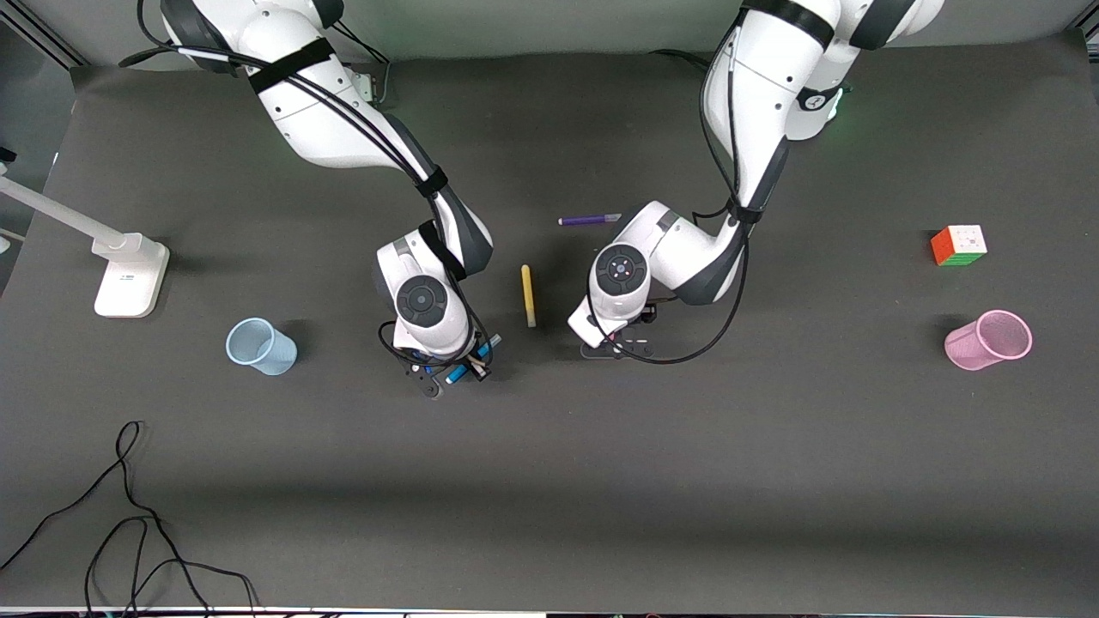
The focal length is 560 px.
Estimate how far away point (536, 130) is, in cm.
125.3
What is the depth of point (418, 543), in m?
0.973
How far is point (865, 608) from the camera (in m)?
0.909
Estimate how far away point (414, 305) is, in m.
0.735
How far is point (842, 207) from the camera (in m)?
1.163
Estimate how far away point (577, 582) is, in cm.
94.3
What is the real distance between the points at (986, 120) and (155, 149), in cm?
186.6
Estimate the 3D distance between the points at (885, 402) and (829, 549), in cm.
28.4
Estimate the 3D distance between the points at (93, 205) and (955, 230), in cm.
181.5
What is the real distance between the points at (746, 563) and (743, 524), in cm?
6.2
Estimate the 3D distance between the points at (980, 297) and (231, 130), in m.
1.639
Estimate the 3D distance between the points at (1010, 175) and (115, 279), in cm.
188.1
